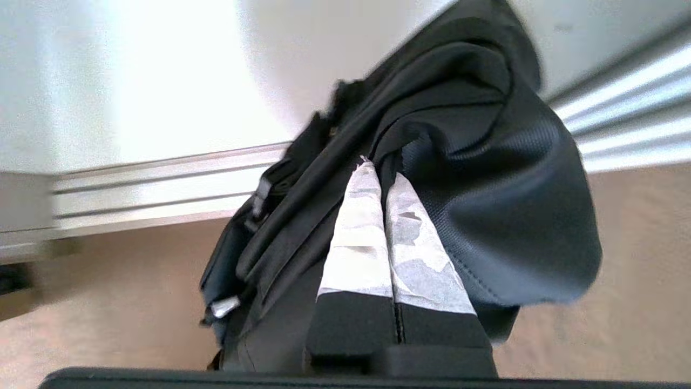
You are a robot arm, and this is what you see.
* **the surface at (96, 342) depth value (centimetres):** 59.1
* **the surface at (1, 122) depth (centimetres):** 50.9
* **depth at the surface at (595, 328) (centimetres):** 62.9
